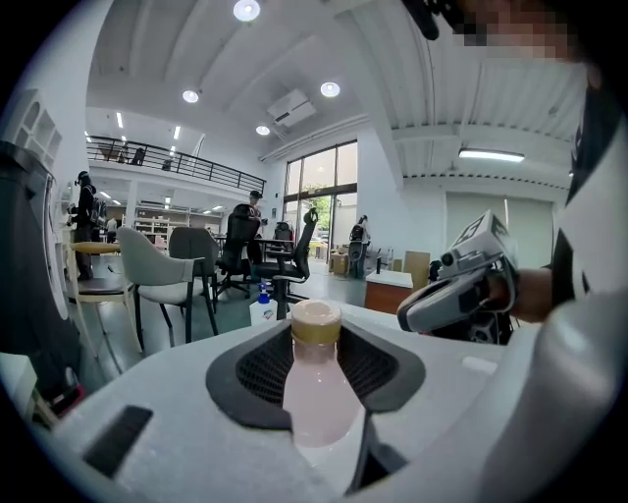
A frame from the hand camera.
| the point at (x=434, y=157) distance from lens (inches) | 87 |
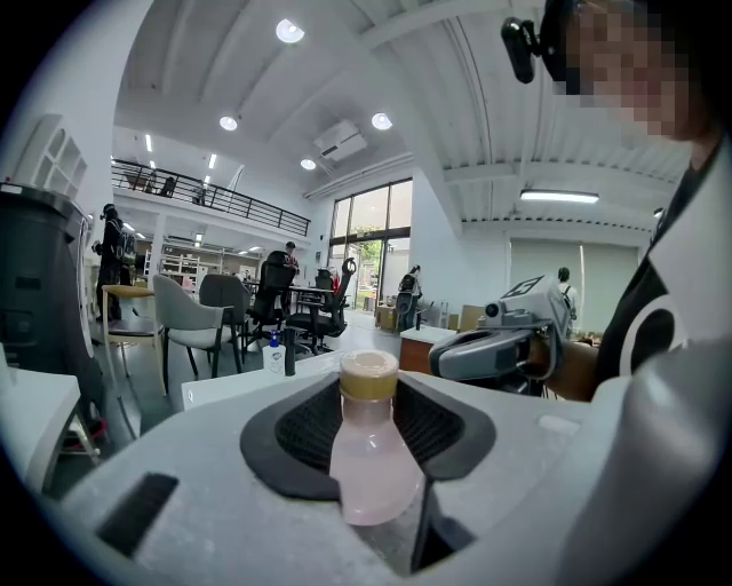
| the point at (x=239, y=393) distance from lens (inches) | 15 |
